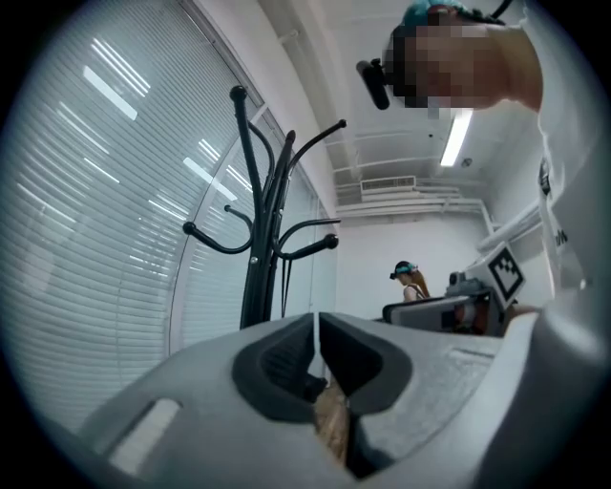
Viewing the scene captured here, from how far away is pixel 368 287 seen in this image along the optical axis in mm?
2543

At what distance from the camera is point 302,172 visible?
1567 millimetres

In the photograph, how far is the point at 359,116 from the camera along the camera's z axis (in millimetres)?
1913

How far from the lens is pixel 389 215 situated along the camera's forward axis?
10.014 ft

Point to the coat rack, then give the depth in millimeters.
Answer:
[259, 258], 253 millimeters

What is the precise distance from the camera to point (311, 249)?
0.742ft

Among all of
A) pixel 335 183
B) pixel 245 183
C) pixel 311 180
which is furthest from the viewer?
pixel 335 183

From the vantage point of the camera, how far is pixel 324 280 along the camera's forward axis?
81.21 inches

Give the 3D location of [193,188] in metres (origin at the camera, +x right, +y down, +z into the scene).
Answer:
(-0.504, -0.237, 0.509)

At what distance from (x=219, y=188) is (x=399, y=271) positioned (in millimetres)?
1845

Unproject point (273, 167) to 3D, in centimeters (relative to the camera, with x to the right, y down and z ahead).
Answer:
(-9.2, -19.7, 34.7)

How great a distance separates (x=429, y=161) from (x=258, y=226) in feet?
12.179

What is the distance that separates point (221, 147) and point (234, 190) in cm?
25.4

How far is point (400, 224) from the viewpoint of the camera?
2871 mm

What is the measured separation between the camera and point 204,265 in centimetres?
54.3

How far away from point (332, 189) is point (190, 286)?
304.7cm

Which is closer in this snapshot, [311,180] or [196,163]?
[196,163]

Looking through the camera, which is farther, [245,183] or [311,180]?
[311,180]
